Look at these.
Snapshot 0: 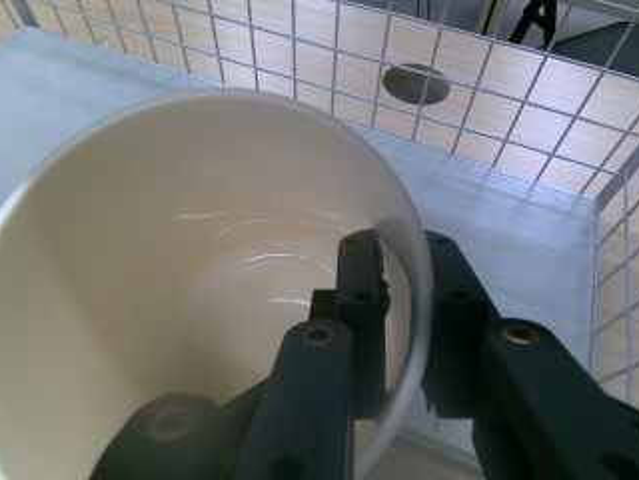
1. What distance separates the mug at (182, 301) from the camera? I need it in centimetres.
17.8
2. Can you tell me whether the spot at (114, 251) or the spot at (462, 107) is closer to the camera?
spot at (114, 251)
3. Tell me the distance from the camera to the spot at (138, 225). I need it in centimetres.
15.9
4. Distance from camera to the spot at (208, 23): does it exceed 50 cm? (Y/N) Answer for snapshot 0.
N
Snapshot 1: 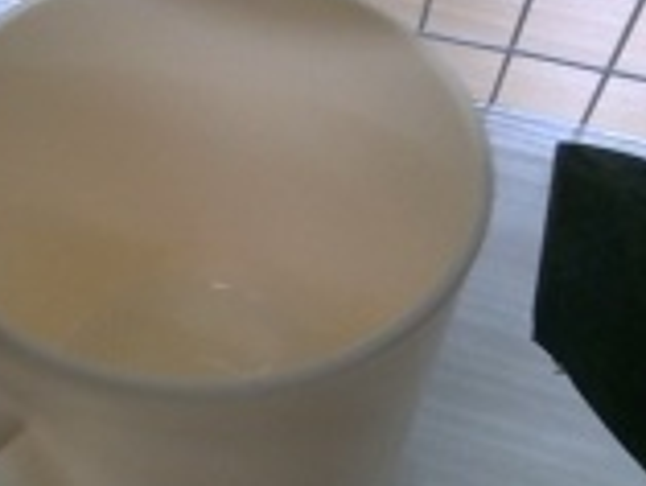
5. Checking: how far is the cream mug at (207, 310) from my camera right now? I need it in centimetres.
19.7
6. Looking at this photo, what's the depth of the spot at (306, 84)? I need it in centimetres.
16.7
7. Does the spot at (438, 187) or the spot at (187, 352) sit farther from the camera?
spot at (187, 352)
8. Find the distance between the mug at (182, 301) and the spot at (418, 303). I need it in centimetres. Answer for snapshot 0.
11.9
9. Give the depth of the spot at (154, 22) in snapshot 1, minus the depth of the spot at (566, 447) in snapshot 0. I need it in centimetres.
11.3
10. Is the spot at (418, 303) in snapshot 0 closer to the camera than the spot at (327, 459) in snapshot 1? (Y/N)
Y
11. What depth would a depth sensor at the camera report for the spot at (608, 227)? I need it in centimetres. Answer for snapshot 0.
22.3
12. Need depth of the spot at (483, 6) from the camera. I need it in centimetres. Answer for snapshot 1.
31.5
